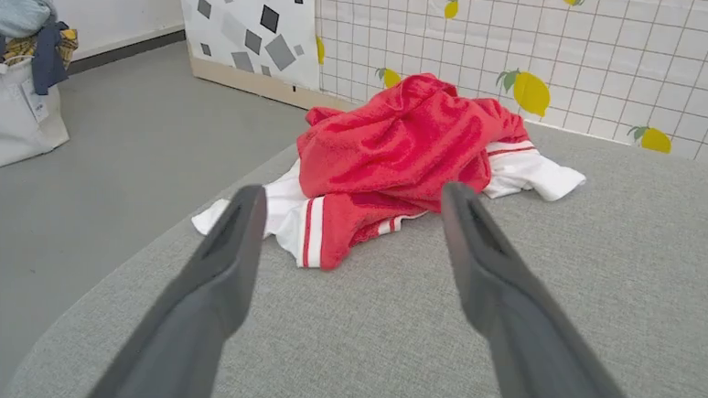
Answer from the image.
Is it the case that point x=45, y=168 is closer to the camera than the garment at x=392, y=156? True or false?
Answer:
False.
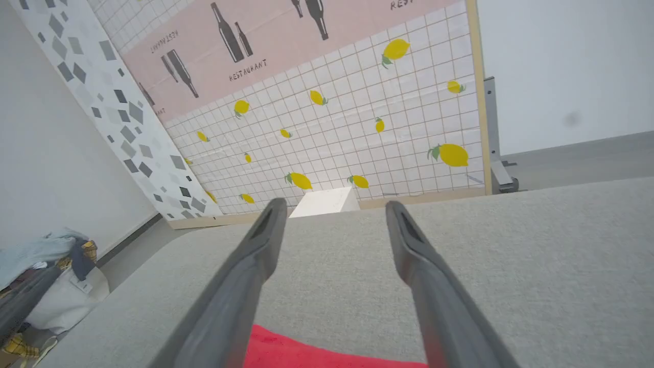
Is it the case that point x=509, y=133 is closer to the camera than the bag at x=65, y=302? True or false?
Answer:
True.
